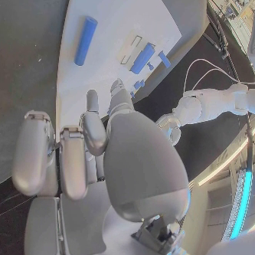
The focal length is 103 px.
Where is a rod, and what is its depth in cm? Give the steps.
Pixel: (86, 40)
Opposite edges: (79, 65), (91, 17)
Size in the image = √((91 − 79)² + (65 − 17)²) = 49 px
True size ≈ 5.0 cm
Depth = focal length × true size / size in the image = 103 × 5.0 / 49 = 10.5 cm
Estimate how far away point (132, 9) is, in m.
0.114
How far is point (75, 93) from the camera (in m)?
0.195
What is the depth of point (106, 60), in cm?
17.5
